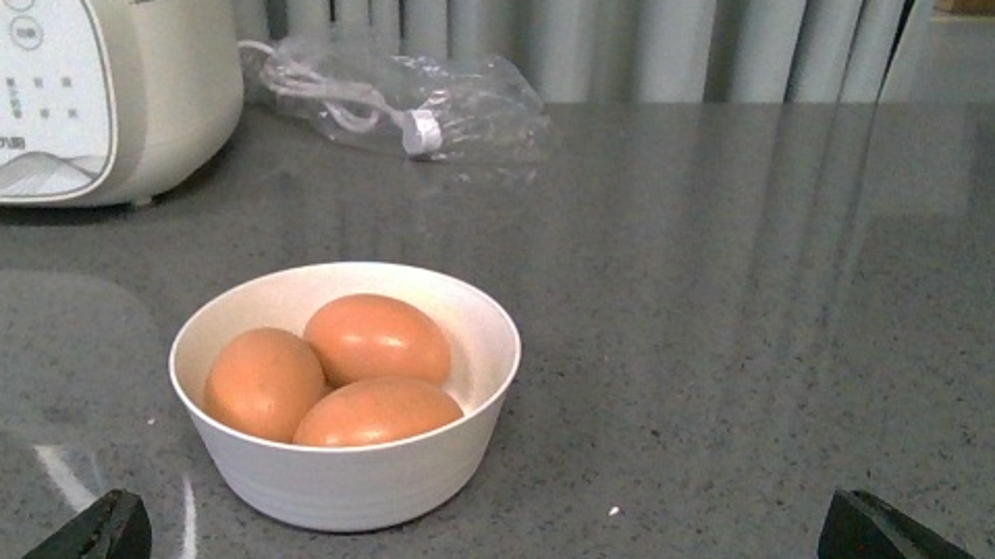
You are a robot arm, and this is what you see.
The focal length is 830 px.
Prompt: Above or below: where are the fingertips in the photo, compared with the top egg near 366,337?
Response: below

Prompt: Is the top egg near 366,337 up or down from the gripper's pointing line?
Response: down

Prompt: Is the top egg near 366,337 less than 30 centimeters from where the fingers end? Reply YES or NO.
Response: YES

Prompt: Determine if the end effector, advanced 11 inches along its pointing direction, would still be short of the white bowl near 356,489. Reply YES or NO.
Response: NO

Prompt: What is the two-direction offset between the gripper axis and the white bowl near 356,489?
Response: left 22 millimeters, down 96 millimeters

